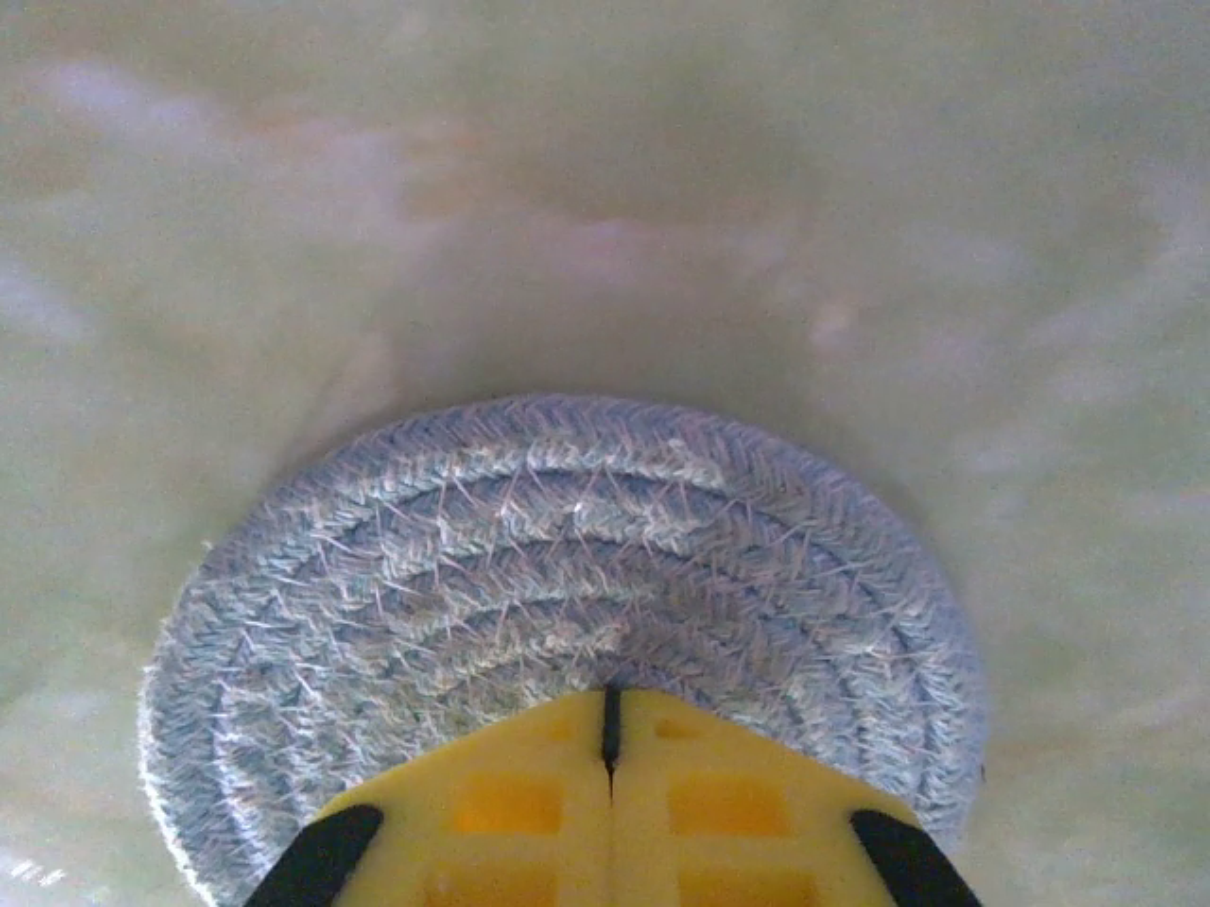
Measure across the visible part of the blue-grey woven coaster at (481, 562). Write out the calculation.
True size ~ 10.2 cm
Opposite edges: (149, 671), (953, 601)
Size in pixels = sqrt((953 - 149)**2 + (671 - 601)**2) = 807 px
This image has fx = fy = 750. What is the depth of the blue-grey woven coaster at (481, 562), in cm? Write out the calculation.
Distance = focal length * true size / size in pixels = 750 * 10.2 / 807 = 9.5 cm
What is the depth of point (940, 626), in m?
0.093
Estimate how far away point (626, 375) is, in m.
0.082
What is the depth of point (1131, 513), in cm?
8.9
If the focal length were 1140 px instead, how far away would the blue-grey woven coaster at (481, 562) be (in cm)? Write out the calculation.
Distance = focal length * true size / size in pixels = 1140 * 10.2 / 807 = 14.4 cm
